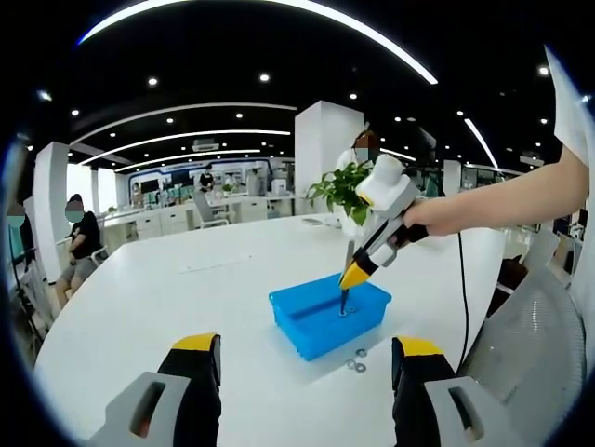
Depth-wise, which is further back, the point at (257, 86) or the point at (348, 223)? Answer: point at (257, 86)
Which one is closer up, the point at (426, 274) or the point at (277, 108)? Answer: point at (426, 274)
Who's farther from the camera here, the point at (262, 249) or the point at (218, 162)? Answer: point at (218, 162)
